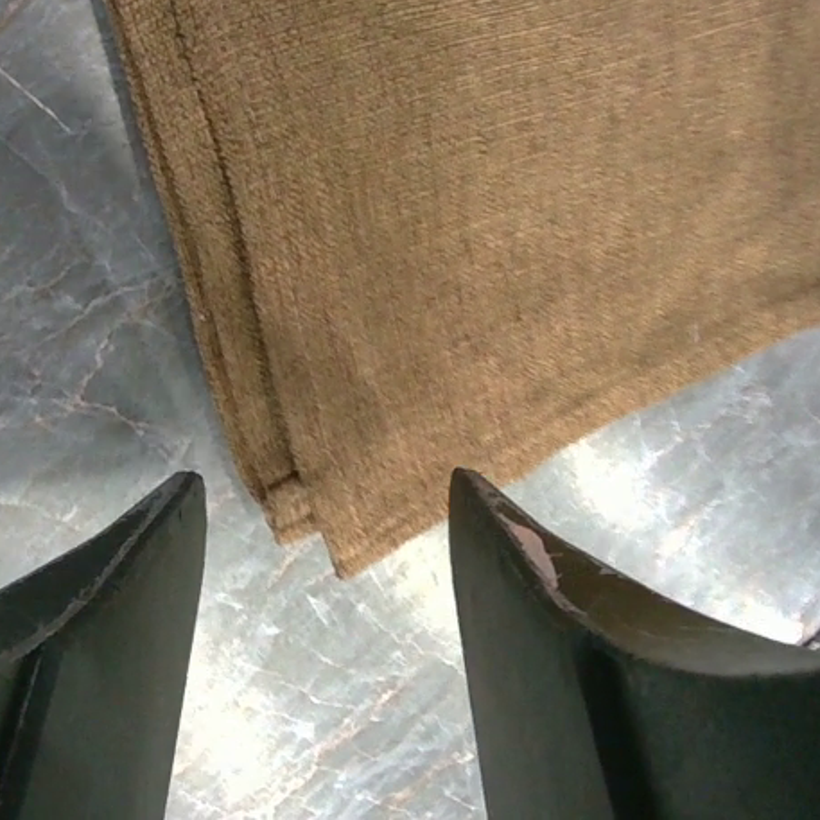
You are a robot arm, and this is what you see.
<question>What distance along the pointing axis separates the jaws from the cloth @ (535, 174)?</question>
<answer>Roughly 5.5 centimeters.</answer>
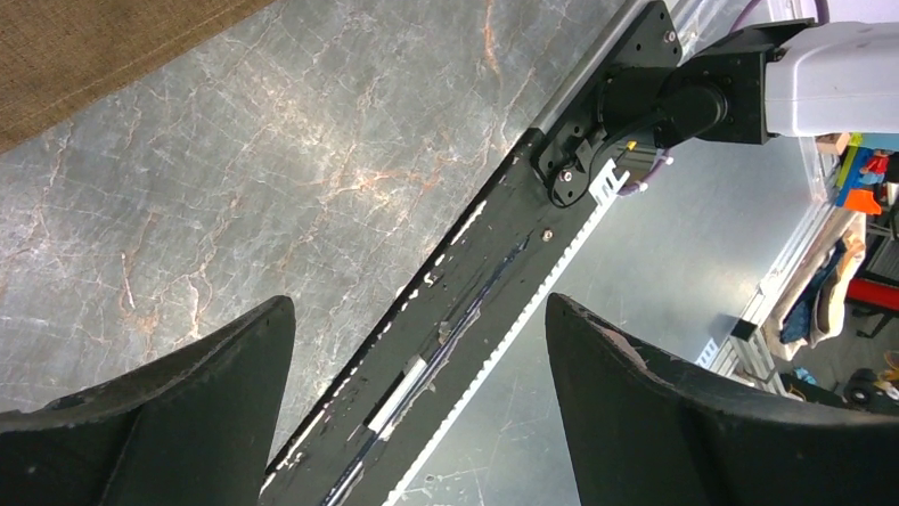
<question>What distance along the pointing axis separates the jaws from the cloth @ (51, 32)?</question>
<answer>Roughly 14.4 centimeters.</answer>
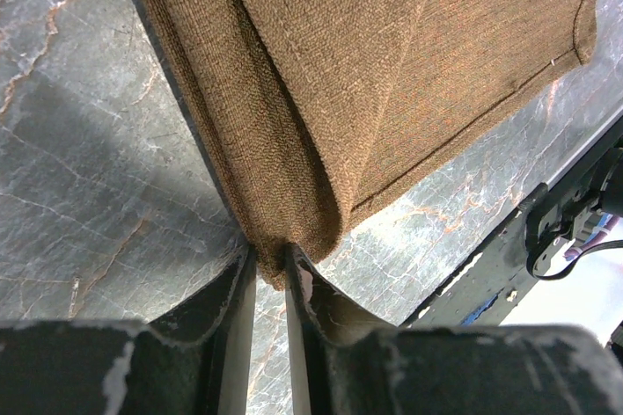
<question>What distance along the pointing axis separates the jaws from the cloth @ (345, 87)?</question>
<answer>Roughly 3.9 centimeters.</answer>
